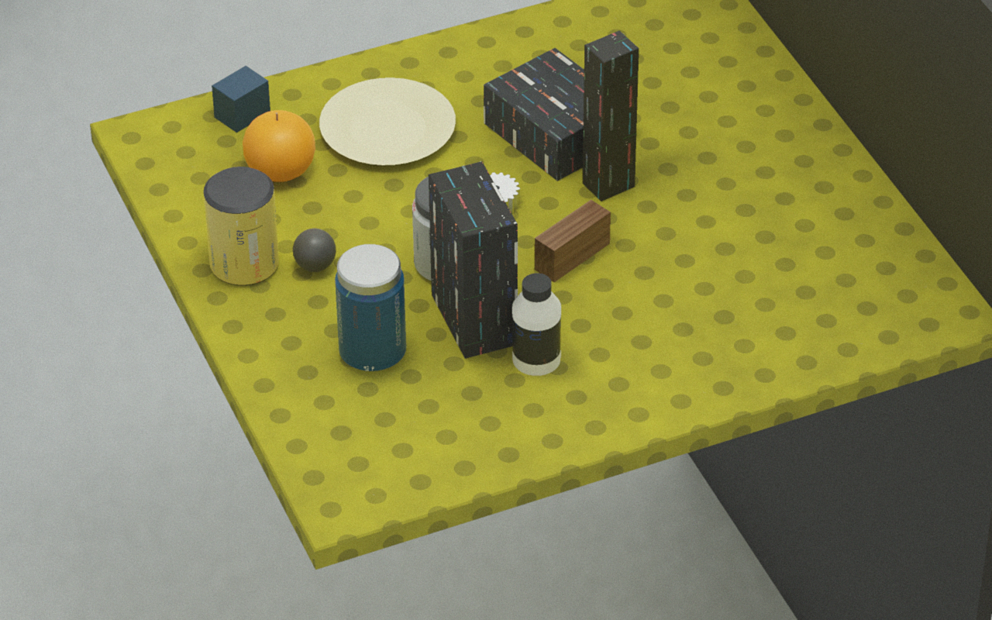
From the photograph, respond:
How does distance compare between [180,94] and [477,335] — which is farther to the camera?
[180,94]

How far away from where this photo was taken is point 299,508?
3.241 metres

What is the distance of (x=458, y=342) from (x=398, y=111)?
386 mm

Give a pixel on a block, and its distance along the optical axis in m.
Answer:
[572, 240], 3.465 m

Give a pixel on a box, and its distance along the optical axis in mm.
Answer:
[473,258], 3304 mm

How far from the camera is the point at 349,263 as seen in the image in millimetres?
3322

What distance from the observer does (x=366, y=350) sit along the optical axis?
3.355 meters

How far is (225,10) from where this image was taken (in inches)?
205.08

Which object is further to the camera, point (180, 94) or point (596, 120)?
point (180, 94)

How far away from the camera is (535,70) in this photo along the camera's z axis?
365.0cm

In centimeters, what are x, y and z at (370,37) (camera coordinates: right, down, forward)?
(-19.7, -42.9, 515.6)

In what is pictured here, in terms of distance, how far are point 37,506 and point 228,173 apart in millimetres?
1106

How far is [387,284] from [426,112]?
42.2cm

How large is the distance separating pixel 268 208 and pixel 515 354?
30.4cm

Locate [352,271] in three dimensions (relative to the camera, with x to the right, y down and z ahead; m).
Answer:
(-0.146, -0.039, 3.312)

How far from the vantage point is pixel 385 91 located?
12.140 feet

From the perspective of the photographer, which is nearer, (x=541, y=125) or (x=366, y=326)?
(x=366, y=326)

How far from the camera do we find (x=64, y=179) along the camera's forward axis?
16.109 feet

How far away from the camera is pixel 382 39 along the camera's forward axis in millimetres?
5151
